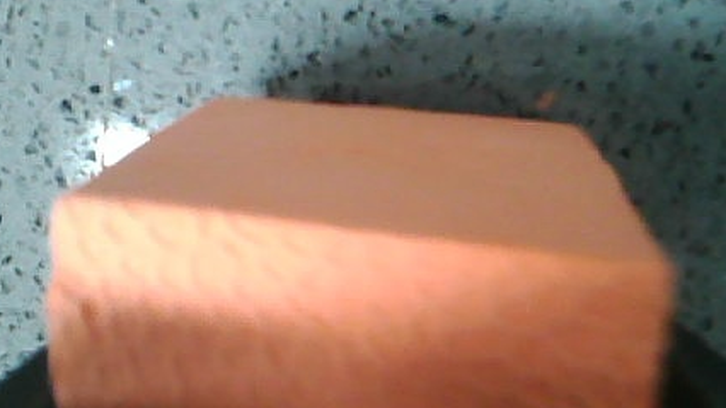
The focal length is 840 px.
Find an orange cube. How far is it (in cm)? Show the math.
Pixel: (355, 306)
Opposite edges: (48, 321), (670, 321)
Apparent size = 670 − 48 = 622 px
True size ≈ 6.3 cm
Depth = focal length × true size ÷ apparent size = 840 × 6.3 ÷ 622 = 8.5 cm
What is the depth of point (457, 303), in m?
0.081
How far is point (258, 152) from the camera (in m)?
0.105
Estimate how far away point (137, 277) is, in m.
0.086
